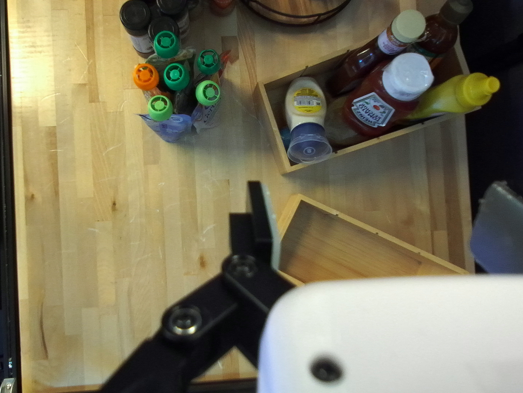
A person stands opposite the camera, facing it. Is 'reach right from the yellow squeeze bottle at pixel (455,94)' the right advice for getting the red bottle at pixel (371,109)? yes
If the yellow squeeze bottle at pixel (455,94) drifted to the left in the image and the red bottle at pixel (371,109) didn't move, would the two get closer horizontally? yes
